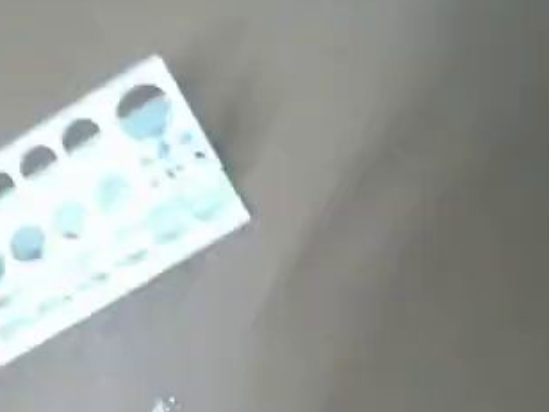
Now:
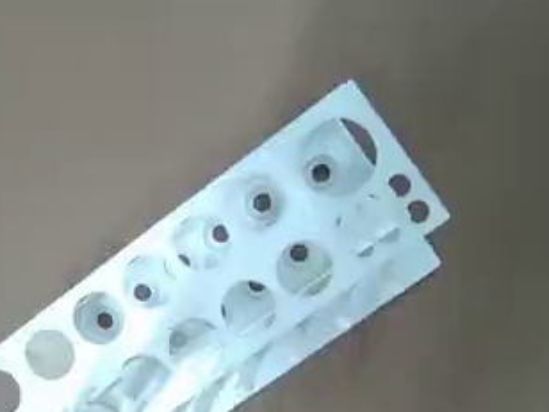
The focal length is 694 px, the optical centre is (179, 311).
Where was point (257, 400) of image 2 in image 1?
[99, 316]
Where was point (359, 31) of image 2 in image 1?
[205, 28]
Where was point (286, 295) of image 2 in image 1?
[98, 213]
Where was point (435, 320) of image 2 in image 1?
[244, 265]
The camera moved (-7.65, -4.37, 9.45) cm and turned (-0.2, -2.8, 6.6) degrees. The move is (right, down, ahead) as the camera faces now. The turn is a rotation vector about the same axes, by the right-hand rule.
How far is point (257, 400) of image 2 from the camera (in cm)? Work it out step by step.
Match in image 1: (99, 316)
Lens distortion: small
With the camera's turn undone = (99, 316) rotated by (0.2, 2.8, -6.6) degrees = (134, 321)
Shift in x = 134 - 257 = -123 px
Pixels from centre = 134 - 179 = -45 px
Depth = (focal length × move right - pixels from centre × move ahead) / shift = (694 × (-7.65) - (-45) × 9.45) / (-123) = (-5309.1 - (-425.25)) / (-123) = -4883.85 / (-123) = 39.7 cm
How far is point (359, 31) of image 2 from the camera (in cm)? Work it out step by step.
Match in image 1: (205, 28)
Lens distortion: small
With the camera's turn undone = (205, 28) rotated by (0.2, 2.8, -6.6) degrees = (206, 22)
Shift in x = 206 - 359 = -153 px
Pixels from centre = 206 - 179 = 27 px
Depth = (focal length × move right - pixels from centre × move ahead) / shift = (694 × (-7.65) - 27 × 9.45) / (-153) = (-5309.1 - 255.15) / (-153) = -5564.25 / (-153) = 36.4 cm
